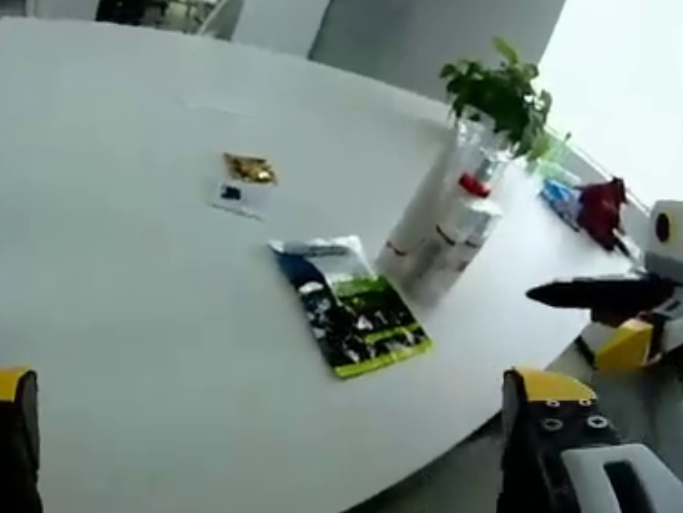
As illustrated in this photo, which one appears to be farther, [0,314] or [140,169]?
[140,169]

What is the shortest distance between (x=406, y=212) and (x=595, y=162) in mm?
2304

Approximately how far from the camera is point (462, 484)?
0.879 ft

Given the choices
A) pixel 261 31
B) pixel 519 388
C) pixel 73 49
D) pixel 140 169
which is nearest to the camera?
pixel 519 388

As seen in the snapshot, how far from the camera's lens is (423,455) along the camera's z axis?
27.0 centimetres

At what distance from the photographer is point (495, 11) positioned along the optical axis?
7.288ft

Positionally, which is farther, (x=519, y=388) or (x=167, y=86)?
(x=167, y=86)

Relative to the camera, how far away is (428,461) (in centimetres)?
26.7

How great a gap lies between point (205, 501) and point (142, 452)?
0.156 ft

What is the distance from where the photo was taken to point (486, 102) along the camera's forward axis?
3.184 ft

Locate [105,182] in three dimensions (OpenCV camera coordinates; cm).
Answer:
(-24.1, -7.2, 33.6)

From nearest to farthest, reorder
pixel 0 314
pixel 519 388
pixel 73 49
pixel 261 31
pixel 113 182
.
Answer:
pixel 519 388, pixel 0 314, pixel 113 182, pixel 73 49, pixel 261 31

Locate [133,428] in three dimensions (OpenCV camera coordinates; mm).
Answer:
(-120, 110, 193)

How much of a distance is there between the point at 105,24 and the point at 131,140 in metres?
0.707

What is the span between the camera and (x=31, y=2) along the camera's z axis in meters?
1.014

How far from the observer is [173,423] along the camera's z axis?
8.24 inches

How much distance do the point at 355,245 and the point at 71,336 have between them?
0.310m

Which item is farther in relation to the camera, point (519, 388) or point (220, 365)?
point (220, 365)

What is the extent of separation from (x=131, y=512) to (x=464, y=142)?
38.5cm

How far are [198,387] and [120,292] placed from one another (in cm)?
9.6

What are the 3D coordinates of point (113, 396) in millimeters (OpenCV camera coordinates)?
(-137, 94, 200)

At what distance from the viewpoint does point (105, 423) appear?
0.185m

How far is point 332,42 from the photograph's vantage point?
3320 millimetres
